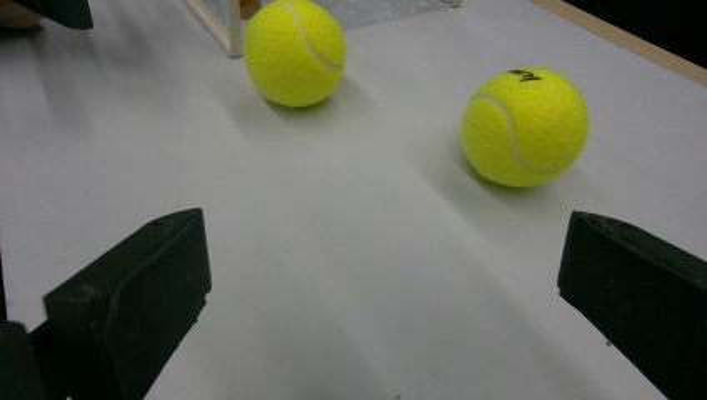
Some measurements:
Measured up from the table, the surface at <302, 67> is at 0.042 m.
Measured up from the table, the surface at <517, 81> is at 0.063 m.
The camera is 0.163 m above the table.
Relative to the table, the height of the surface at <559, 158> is 0.040 m.
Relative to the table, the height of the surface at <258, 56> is 0.043 m.
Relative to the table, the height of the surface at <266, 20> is 0.058 m.
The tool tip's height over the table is 0.072 m.
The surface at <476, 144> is 0.030 m above the table.
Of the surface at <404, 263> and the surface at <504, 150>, the surface at <404, 263> is lower.
